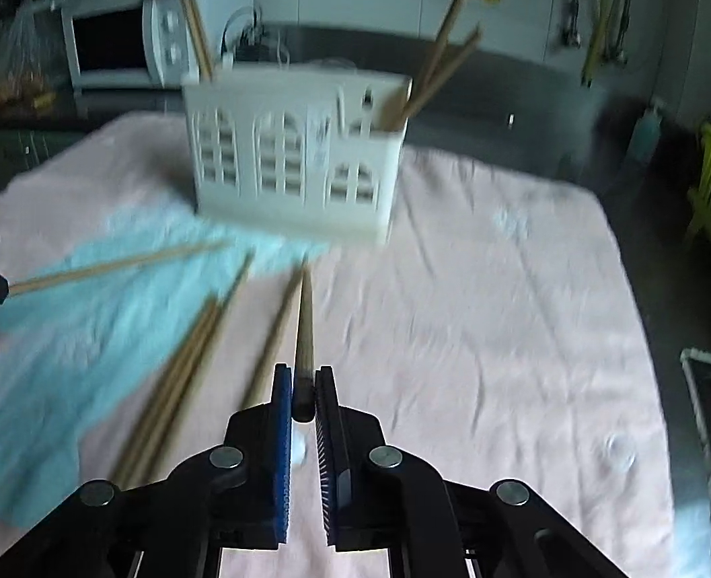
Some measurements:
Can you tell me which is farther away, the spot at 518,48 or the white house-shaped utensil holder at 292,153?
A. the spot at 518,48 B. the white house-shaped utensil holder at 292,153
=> A.
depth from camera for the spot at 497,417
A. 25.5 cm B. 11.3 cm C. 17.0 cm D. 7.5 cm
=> A.
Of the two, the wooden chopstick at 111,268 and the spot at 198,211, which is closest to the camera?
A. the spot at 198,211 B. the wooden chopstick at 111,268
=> B.
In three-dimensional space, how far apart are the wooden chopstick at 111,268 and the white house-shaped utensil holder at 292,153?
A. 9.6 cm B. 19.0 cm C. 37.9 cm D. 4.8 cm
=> B.
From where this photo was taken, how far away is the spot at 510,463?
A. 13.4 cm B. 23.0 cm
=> B.
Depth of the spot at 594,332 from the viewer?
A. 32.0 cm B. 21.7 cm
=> A.
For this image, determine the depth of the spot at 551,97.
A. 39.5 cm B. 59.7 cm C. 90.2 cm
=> C.
